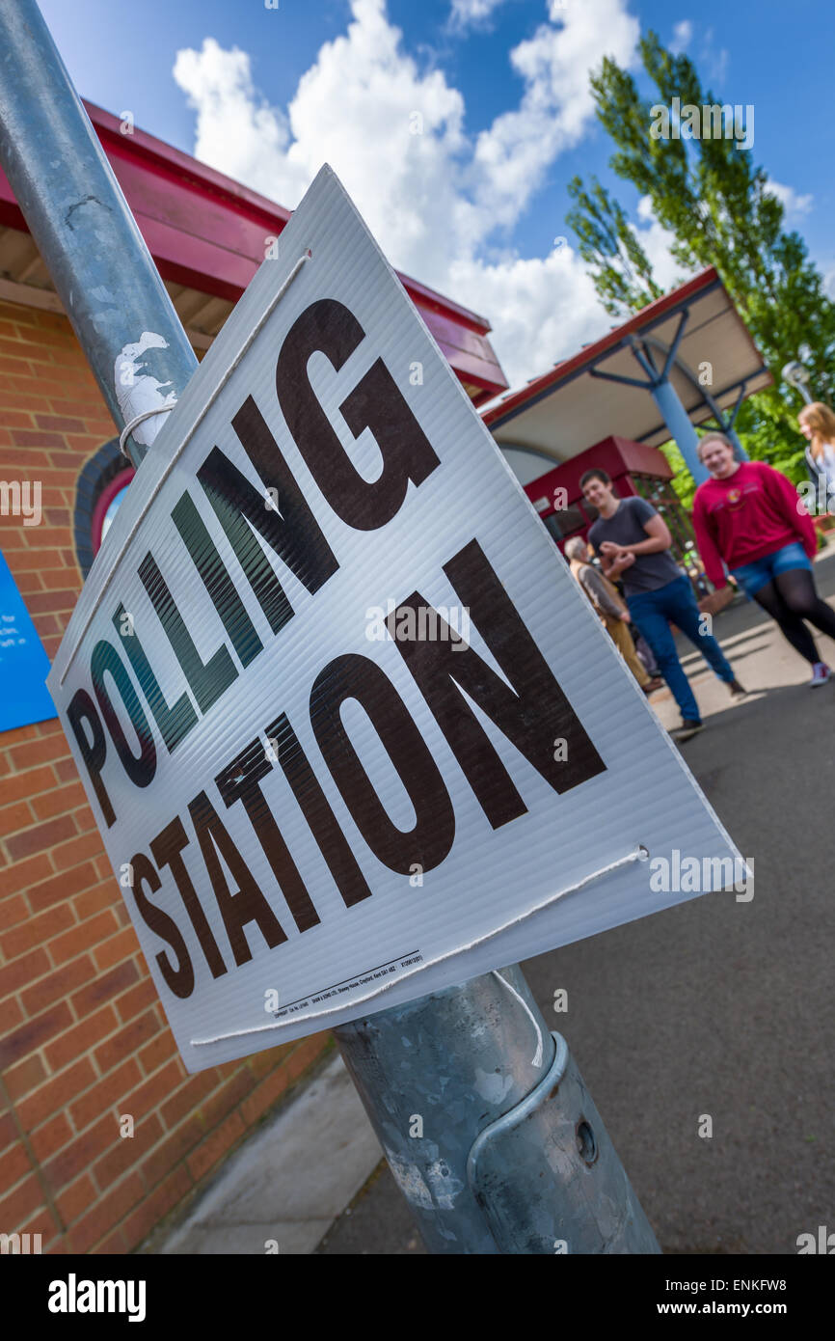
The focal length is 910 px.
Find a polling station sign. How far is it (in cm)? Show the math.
Pixel: (351, 677)
Edges: (325, 168), (405, 999)
Span in the image = √((405 − 325)² + (999 − 168)²) = 835 px
Real span ≈ 51.1 cm
Depth = focal length × real span ÷ span in the image = 910 × 51.1 ÷ 835 = 55.7 cm
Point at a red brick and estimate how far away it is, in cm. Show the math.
Pixel: (157, 1207)
Edges: (126, 1242), (188, 1172)
Span in the image = √((188 − 126)² + (1242 − 1172)²) = 94 px
Real span ≈ 13.4 cm
Depth = focal length × real span ÷ span in the image = 910 × 13.4 ÷ 94 = 129.7 cm
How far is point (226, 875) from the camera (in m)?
0.643
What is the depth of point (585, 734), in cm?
50.0
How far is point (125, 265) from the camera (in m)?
0.678
